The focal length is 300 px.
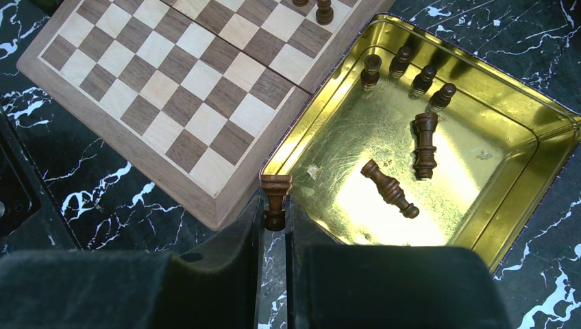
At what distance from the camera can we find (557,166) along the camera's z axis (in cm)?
19.9

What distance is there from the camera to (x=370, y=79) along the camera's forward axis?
0.859ft

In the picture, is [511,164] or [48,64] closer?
[511,164]

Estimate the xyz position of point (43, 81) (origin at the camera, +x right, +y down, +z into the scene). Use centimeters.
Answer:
(-25.4, -8.8, 30.2)

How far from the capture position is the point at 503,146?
24.8 cm

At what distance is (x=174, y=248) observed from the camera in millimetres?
279

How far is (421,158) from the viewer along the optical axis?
0.801ft

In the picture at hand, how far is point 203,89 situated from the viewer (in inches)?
10.75

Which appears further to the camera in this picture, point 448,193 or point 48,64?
point 48,64

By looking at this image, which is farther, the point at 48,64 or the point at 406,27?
the point at 48,64

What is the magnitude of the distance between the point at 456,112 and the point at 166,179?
262 millimetres

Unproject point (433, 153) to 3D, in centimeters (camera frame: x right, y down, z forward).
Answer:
(11.7, -1.2, 24.4)

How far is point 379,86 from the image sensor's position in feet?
0.888

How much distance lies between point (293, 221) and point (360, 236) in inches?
6.34

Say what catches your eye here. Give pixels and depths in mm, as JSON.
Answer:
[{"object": "tin", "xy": [527, 185], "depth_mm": 217}]

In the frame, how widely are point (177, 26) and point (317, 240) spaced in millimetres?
283

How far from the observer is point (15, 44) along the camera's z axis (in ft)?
1.136

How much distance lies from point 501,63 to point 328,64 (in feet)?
0.514
